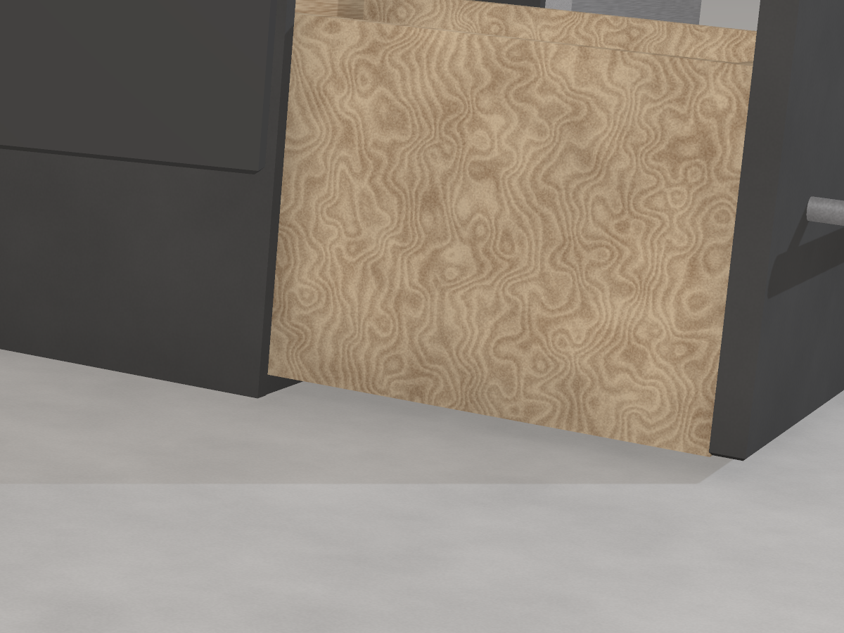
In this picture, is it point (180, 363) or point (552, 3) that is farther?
point (552, 3)

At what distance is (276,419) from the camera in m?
0.724

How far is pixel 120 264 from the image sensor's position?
0.766 meters

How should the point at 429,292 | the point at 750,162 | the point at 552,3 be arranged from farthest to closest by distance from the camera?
the point at 552,3
the point at 429,292
the point at 750,162

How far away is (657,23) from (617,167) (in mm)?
217

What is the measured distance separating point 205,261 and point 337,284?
0.046 m

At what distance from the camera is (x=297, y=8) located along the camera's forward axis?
89.8 cm

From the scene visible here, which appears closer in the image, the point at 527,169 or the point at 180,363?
the point at 527,169

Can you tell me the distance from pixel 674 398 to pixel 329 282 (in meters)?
0.125

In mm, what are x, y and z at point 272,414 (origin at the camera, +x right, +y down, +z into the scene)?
(-49, 32, 730)

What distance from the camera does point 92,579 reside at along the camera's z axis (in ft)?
1.793

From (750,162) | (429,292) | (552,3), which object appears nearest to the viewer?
(750,162)

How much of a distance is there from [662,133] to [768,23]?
1.89 inches

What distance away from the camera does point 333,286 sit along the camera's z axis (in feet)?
2.448

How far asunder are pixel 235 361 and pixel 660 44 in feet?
0.826

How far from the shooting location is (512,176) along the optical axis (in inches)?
28.11

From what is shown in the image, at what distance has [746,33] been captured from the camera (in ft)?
2.908

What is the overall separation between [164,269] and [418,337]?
0.305 ft

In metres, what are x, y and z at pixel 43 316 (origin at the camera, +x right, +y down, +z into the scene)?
(-0.133, 0.000, 0.782)

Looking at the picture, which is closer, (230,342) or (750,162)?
(750,162)

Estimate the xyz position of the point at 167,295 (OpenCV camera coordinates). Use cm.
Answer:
(-8.7, -0.7, 76.0)

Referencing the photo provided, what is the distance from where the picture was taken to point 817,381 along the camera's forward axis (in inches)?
30.24

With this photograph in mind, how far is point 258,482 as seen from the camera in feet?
2.123
